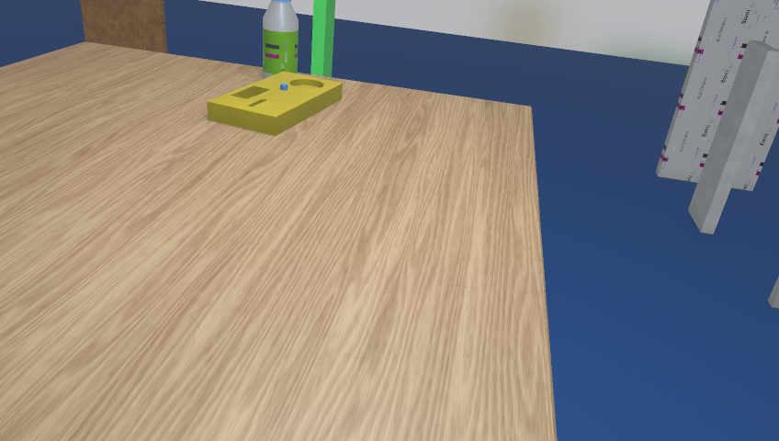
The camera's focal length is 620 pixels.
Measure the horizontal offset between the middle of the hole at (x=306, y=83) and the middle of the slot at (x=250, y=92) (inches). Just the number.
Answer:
3.5
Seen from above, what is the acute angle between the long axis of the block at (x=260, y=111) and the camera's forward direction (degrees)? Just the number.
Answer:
18
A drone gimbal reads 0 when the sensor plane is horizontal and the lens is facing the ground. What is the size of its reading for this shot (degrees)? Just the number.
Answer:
63
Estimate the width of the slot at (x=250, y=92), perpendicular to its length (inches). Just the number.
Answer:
1.0
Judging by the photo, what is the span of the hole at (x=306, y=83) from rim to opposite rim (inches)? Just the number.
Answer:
1.8
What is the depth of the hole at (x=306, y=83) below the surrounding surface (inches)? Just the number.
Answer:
0.3
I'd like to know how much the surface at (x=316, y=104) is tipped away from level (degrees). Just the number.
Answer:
90
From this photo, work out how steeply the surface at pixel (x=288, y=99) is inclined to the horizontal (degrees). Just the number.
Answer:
0
